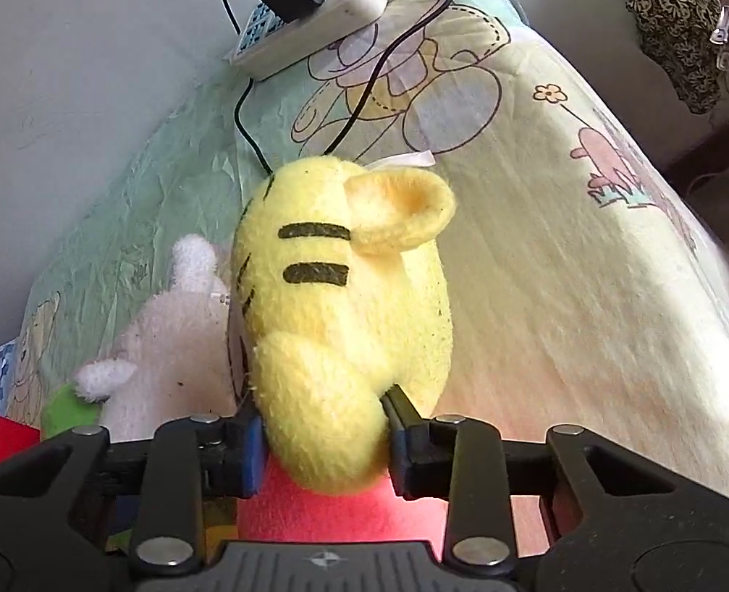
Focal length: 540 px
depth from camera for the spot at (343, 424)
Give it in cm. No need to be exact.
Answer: 11 cm
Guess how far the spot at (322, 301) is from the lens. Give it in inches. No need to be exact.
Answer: 5 in
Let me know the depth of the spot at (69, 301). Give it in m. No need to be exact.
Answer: 0.59 m
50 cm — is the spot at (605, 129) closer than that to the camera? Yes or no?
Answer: Yes
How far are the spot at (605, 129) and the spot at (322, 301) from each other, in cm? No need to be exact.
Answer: 19 cm
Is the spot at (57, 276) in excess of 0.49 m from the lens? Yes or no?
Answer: Yes
